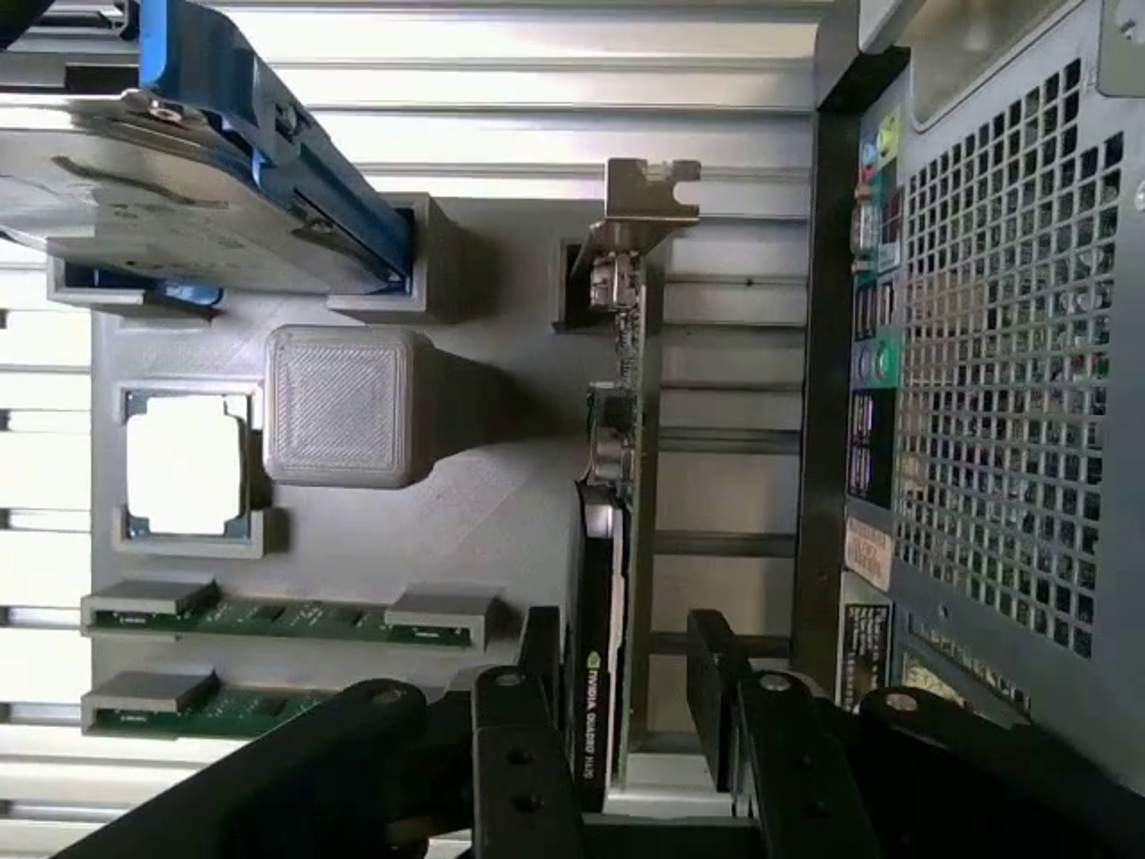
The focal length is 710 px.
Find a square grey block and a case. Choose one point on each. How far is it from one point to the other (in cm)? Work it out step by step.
Square grey block: pixel (346, 408), depth: about 12.3 cm
Case: pixel (1000, 358), depth: about 15.4 cm
Difference in the image plane: about 13.5 cm
Depth difference = 15.4 - 12.3 = 3.1 cm
Straight-line distance = sqrt(difference in the image plane^2 + depth difference^2) = sqrt(13.5^2 + 3.1^2) = 13.9 cm
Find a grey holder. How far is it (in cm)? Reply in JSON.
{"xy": [492, 450], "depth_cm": 26.5}
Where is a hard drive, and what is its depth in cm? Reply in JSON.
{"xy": [163, 199], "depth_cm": 15.2}
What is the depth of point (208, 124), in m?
0.12
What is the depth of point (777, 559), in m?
0.27
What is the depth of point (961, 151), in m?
0.17
